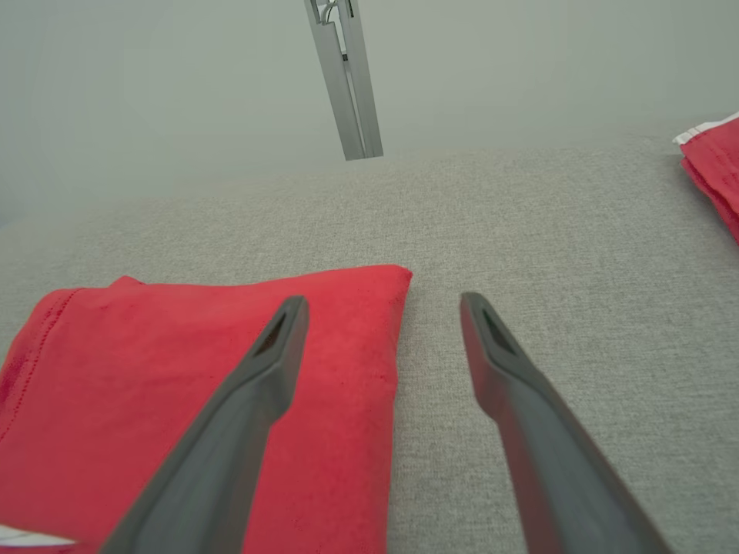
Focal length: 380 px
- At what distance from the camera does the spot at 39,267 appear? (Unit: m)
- About 0.362 meters from the camera.
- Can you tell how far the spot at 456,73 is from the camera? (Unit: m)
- Its depth is about 0.614 meters.
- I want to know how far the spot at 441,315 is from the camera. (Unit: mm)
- The spot at 441,315 sits about 216 millimeters away.
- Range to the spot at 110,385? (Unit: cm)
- Roughly 18.9 centimeters from the viewpoint.
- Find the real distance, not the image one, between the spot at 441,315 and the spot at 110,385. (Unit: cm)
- That's roughly 17.7 centimeters.
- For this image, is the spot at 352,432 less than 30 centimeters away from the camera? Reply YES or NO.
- YES.
